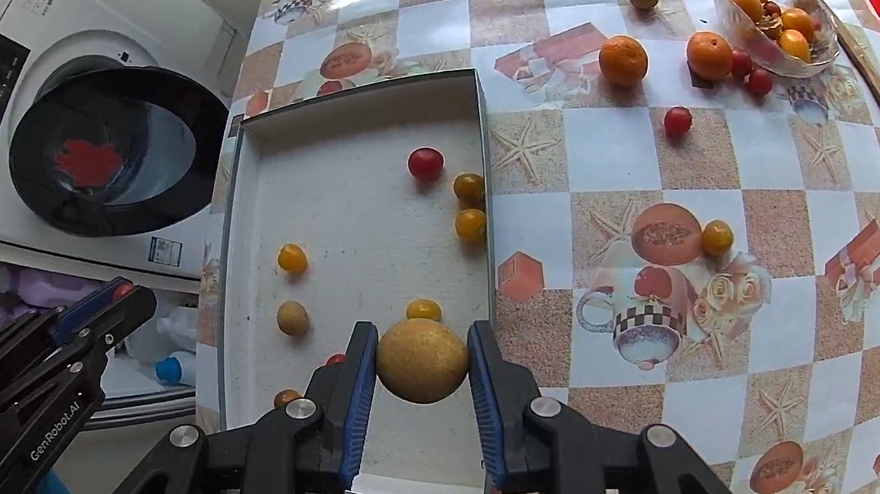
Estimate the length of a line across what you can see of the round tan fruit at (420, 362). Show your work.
Real span ≈ 2.5 cm
Opposite edges: (408, 401), (435, 321)
Apparent span = √((435 - 408)² + (401 - 321)²) = 84 px
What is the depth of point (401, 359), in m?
0.106
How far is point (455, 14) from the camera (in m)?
0.309
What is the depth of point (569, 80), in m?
0.266
